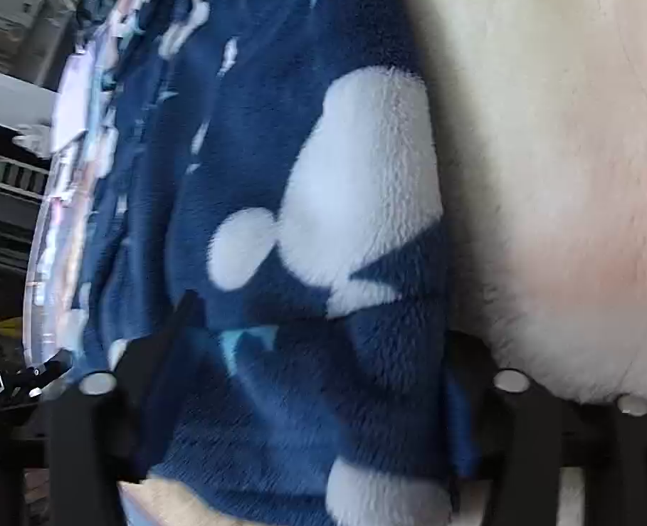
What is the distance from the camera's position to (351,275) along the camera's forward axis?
9.6 cm

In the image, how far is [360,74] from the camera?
0.105 metres

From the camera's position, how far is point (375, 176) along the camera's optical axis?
9.7 centimetres

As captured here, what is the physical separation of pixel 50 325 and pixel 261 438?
0.724 metres

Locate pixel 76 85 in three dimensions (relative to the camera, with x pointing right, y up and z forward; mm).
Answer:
(-653, 443, 952)

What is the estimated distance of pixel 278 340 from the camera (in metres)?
0.106

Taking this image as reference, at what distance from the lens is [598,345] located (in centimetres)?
7.7

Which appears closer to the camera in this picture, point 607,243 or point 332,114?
point 607,243

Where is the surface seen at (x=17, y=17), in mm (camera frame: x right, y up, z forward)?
(-2701, 2021, 2690)

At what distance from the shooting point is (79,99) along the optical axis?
934mm

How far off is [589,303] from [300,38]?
4.78 inches

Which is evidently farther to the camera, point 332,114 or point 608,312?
point 332,114

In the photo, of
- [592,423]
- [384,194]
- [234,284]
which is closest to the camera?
[592,423]

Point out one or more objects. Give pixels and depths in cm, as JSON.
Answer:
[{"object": "blanket", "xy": [632, 45], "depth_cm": 7.0}]

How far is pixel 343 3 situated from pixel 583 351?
0.379 ft

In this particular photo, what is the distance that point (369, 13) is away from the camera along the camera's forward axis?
0.111 meters

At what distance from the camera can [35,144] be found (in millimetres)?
2721

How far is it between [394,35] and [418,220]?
0.182 ft
